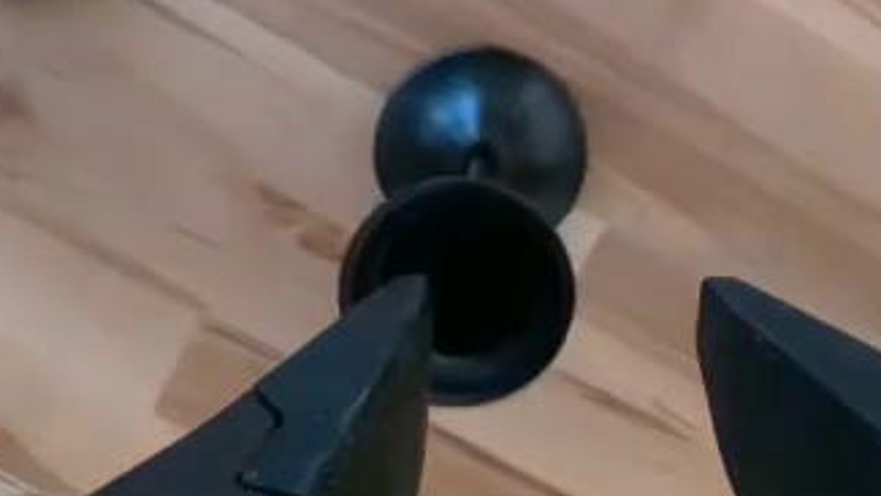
In gripper-forward terms, how far away is the candle stick holder at (483,139) from the tips? The candle stick holder at (483,139): 6.5 inches.
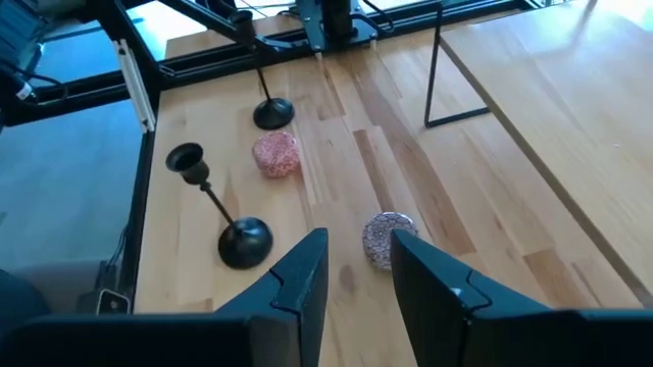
In gripper-forward terms, how far away is the candle stick holder at (246,238) from the tips? The candle stick holder at (246,238): 9.9 inches.
